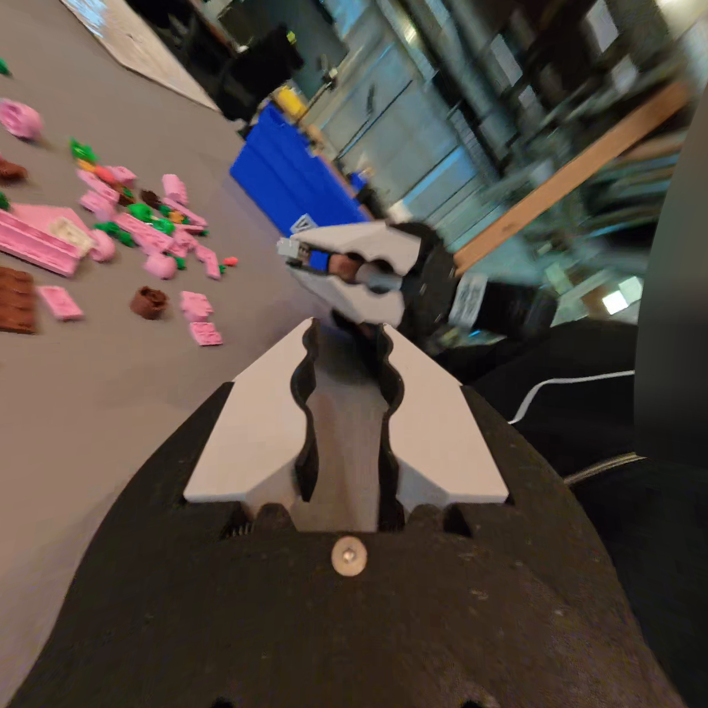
**From the camera's point of view, is pixel column 31, row 291 more than 310 millimeters away?
1. Yes 2. No**
2

**Depth reading at pixel column 495, row 396?
1. 210 millimeters 2. 304 millimeters 3. 145 millimeters 4. 100 millimeters**
2

**camera to pixel column 482, row 27 distance pls
1. 5026 millimeters 2. 3380 millimeters 3. 2273 millimeters 4. 1529 millimeters**
2

**am i right that pixel column 332, row 436 is further from camera than pixel column 467, row 399
1. No 2. Yes**
2

